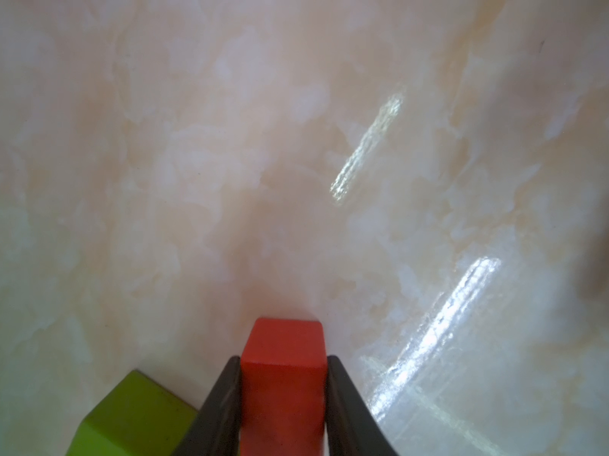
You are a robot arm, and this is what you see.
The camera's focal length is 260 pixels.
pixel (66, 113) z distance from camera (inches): 4.1
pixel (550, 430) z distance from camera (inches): 4.5
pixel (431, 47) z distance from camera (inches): 3.9
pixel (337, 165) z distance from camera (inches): 4.1
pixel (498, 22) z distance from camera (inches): 3.8
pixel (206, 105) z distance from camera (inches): 4.0
